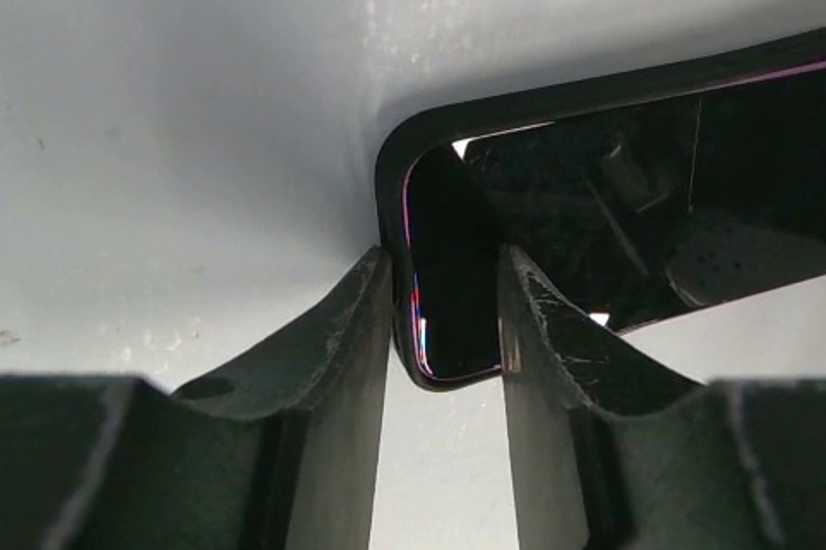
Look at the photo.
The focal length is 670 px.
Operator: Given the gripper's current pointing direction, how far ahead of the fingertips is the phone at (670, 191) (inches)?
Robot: 0.9 in.
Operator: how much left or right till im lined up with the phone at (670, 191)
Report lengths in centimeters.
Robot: 5.6 cm to the right.
